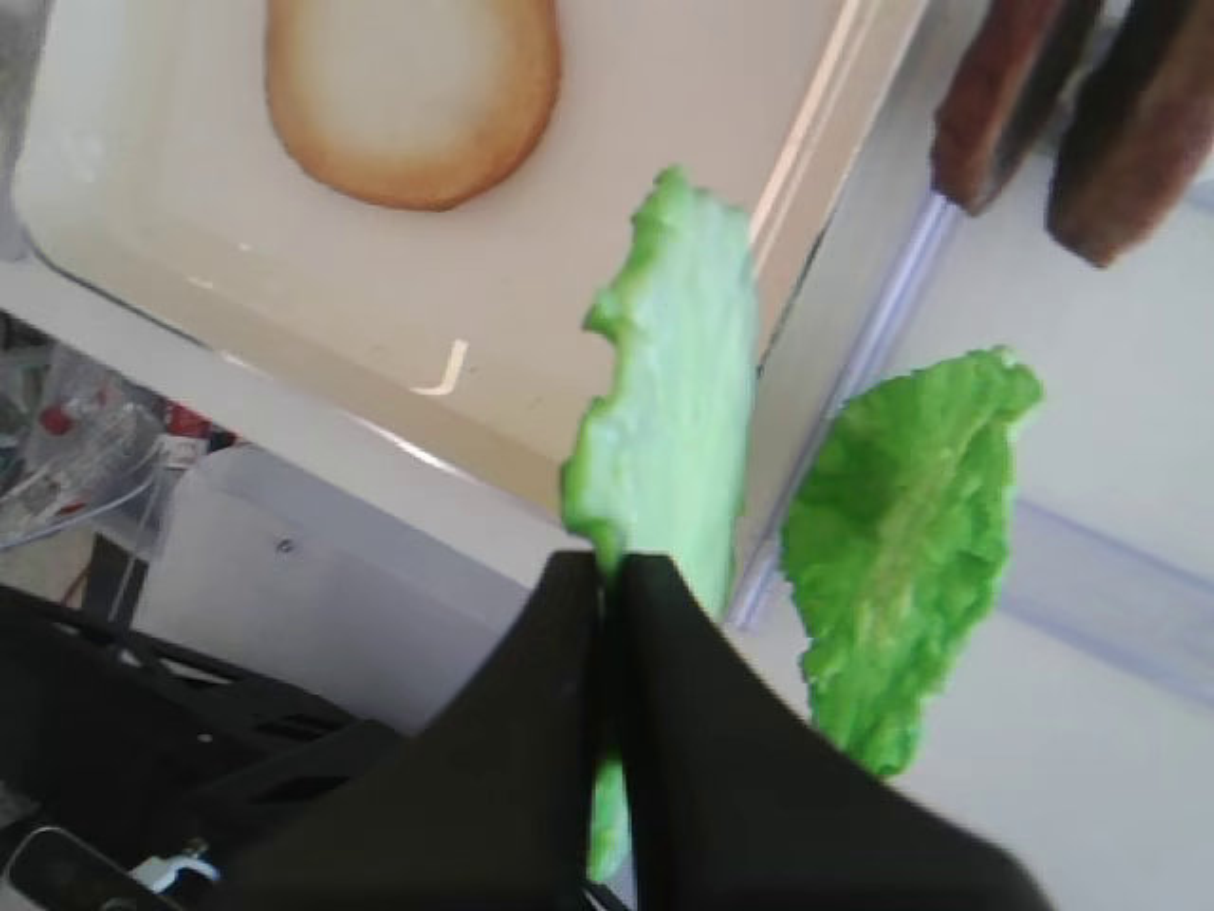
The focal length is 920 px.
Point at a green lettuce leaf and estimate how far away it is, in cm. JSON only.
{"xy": [896, 526], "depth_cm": 25.0}
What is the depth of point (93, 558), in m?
1.618
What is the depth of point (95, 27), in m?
0.312
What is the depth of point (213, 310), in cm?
32.9
